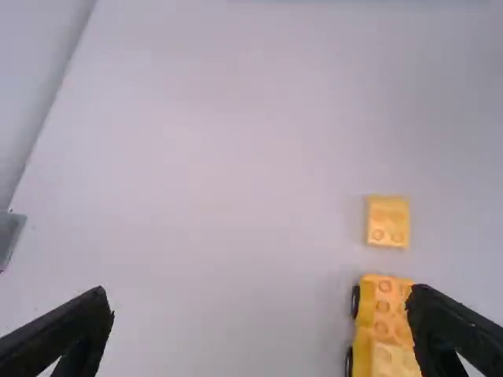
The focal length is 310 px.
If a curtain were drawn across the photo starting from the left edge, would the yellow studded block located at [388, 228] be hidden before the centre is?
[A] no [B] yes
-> [A] no
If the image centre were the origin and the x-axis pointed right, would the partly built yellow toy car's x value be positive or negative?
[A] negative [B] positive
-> [B] positive
